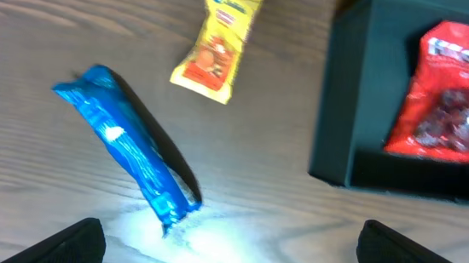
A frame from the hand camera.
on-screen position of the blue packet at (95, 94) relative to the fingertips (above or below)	above
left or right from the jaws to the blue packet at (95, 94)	left
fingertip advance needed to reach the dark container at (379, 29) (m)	0.271
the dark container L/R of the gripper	right
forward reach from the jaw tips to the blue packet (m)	0.185
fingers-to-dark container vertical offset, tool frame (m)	up: 0.044
